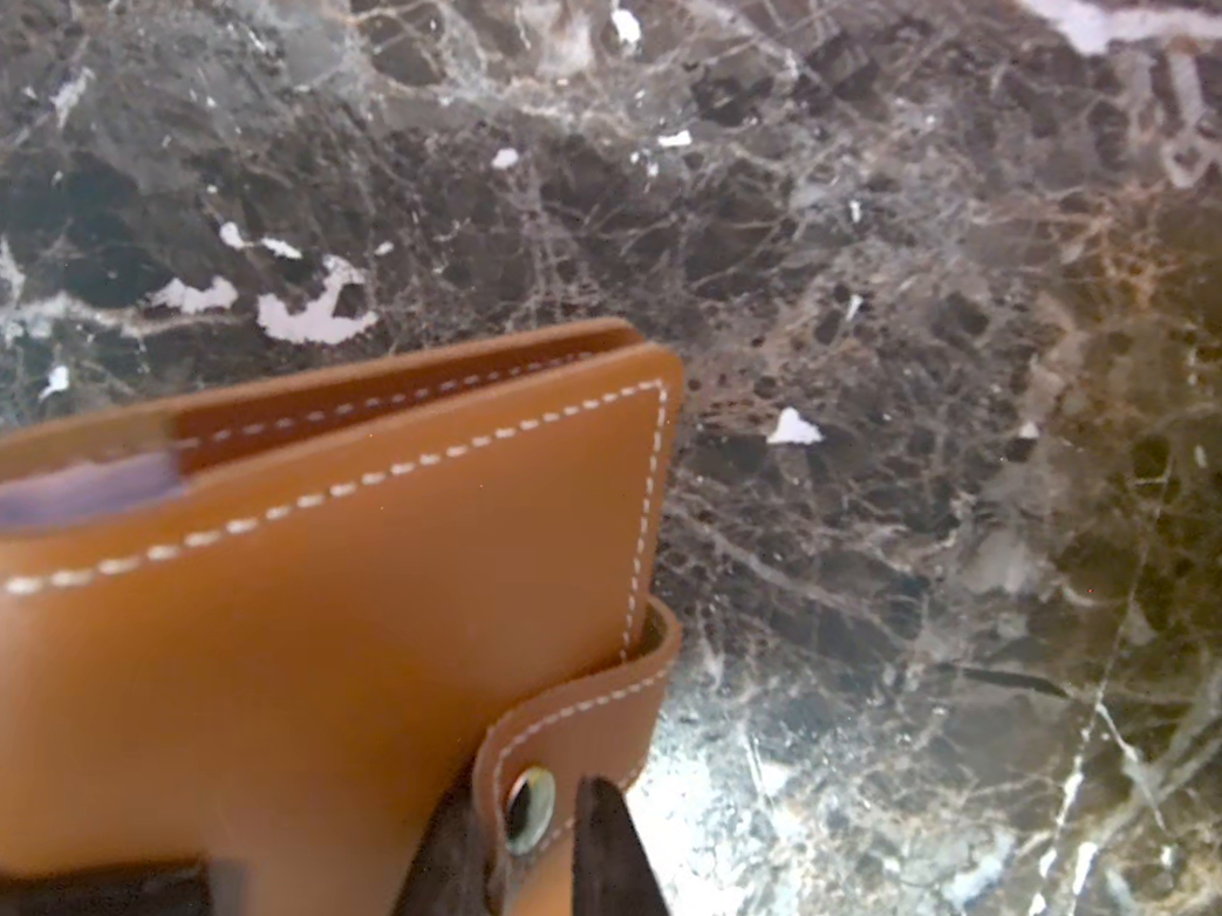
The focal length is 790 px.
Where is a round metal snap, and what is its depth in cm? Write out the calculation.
Position in the image: (528, 809)
Edge pixels: (530, 766), (530, 852)
Apparent span = 852 - 766 = 86 px
Actual span ≈ 1.1 cm
Depth = focal length · actual span / apparent span = 790 · 1.1 / 86 = 10.1 cm
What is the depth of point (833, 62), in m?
0.13
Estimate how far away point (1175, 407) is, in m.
0.13
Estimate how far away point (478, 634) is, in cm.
8.8
